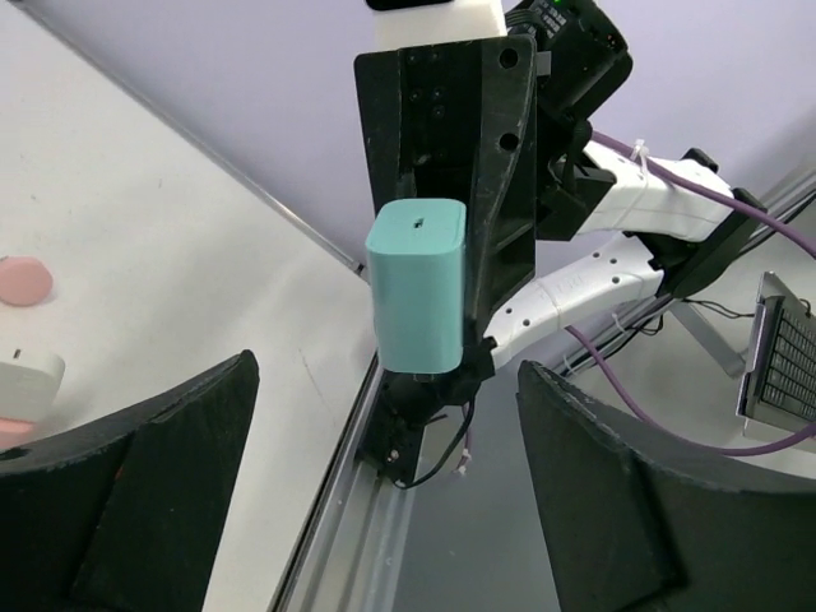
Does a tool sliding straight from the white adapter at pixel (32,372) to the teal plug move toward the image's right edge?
yes

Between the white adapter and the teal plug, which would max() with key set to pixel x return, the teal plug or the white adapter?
the teal plug

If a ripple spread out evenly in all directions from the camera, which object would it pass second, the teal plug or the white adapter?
the white adapter

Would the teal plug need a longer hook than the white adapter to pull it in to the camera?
no

